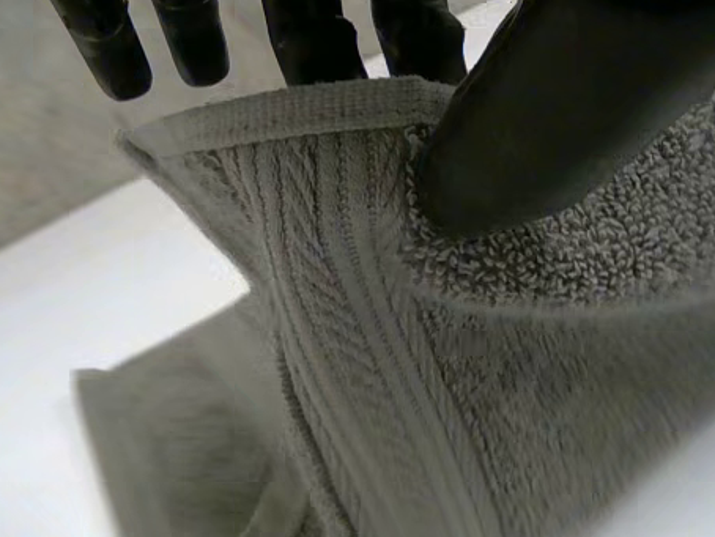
camera range to the spot at pixel (x=43, y=229) (millimetres) = 668
the spot at pixel (x=117, y=314) depth (millimetres) = 438
more distant: the spot at pixel (x=19, y=402) or the spot at pixel (x=71, y=90) = spot at pixel (x=71, y=90)
the spot at pixel (x=60, y=189) depth (millimetres) = 669
the spot at pixel (x=16, y=433) observed depth (millimetres) = 361
the spot at pixel (x=158, y=440) camera distance (millimetres) = 316
